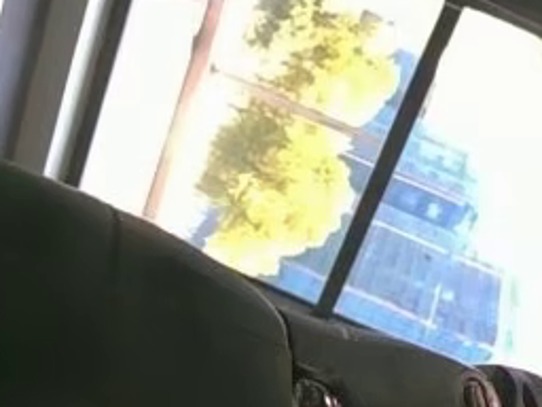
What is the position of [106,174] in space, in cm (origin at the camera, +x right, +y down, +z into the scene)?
(-44.6, -8.4, 262.6)

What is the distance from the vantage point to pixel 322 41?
2347mm

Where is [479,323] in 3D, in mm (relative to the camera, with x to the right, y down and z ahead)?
(582, 331, 2501)

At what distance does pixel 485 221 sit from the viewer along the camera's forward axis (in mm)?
2404

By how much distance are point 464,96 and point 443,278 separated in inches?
20.21

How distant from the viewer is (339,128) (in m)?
2.41

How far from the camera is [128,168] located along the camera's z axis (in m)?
2.60

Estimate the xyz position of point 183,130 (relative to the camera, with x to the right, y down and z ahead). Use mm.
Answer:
(-231, -203, 2537)

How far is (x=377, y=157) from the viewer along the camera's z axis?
93.42 inches

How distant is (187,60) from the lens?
2.46 meters

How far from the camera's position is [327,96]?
2389 mm

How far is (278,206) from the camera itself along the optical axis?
8.292 ft

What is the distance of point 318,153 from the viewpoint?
2.45 metres
